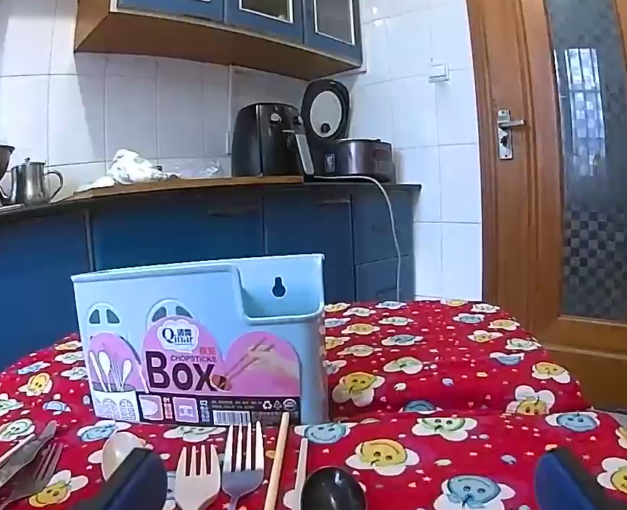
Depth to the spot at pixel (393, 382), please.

331 millimetres

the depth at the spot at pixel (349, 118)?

1871 millimetres

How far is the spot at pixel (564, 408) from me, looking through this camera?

289 millimetres

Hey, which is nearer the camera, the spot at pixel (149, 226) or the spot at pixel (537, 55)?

The spot at pixel (149, 226)

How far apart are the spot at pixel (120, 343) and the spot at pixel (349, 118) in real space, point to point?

1729 millimetres

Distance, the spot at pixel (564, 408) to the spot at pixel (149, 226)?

844 millimetres

